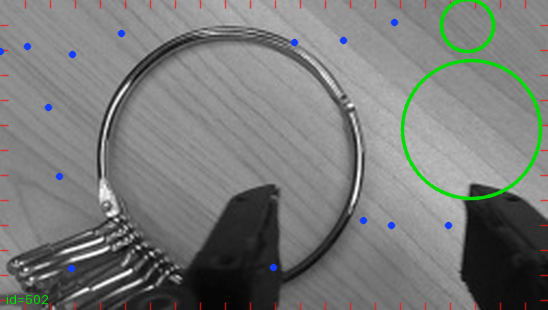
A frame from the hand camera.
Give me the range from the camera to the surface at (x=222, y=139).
Approximately 6.4 inches
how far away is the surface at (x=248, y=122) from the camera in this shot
Approximately 6.4 inches
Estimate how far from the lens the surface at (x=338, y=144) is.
Approximately 6.2 inches
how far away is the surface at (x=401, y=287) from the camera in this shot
Approximately 5.7 inches
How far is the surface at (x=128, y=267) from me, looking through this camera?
Approximately 5.9 inches
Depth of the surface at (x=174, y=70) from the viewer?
Approximately 6.7 inches
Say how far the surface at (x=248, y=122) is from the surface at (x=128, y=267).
Approximately 2.4 inches
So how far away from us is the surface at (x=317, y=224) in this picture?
Approximately 6.0 inches
